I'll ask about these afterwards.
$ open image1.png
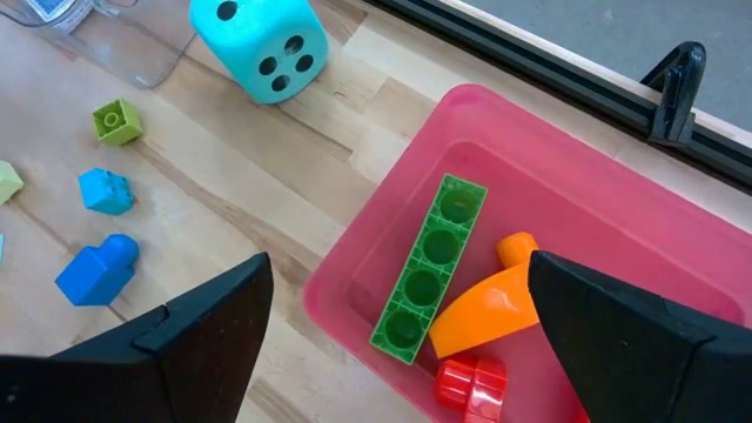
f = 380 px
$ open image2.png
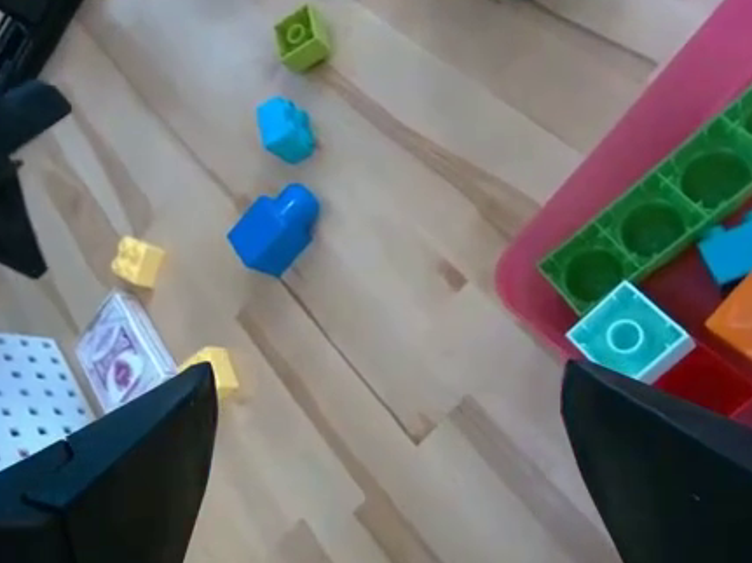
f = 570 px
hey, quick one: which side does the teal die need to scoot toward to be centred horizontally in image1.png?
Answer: Right
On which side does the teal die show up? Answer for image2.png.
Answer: Right
